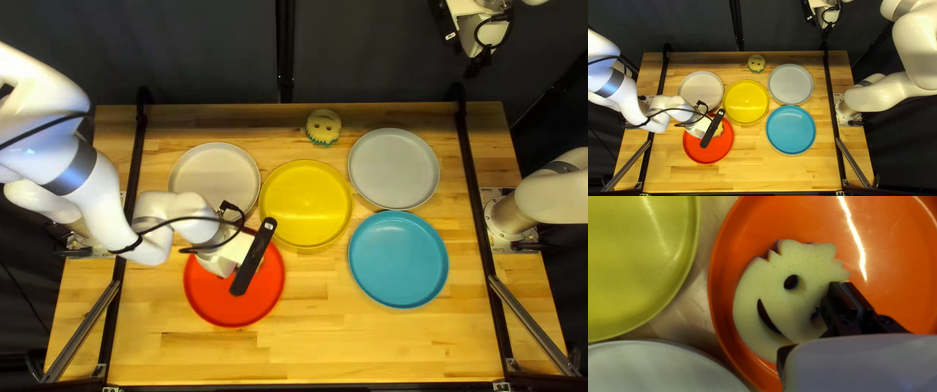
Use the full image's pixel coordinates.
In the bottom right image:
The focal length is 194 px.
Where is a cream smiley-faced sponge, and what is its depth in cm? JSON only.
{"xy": [802, 304], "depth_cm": 15.6}
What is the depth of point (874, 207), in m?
0.17
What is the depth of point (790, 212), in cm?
17.0
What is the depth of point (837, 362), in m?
0.07
